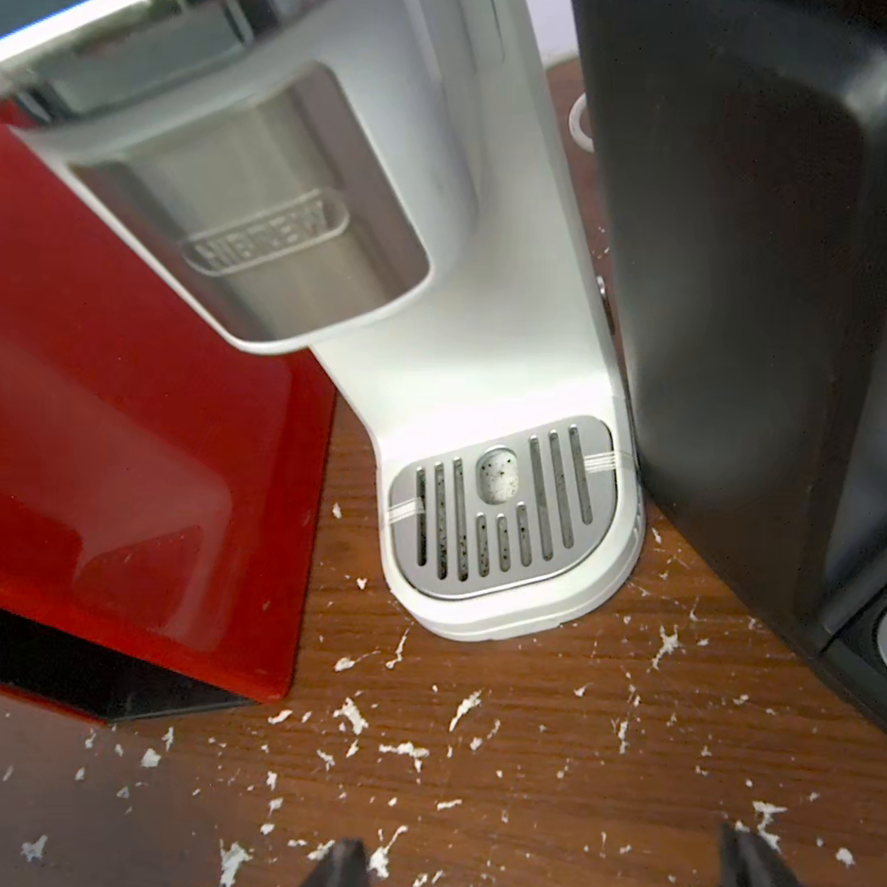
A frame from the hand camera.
Guess the length of the drip tray at pixel (497,512). Measure in inches. Digits only. -> 4.0
Which is closer to where the photo was taken from, the drip tray at pixel (497,512) or the white coffee machine at pixel (289,105)? -> white coffee machine
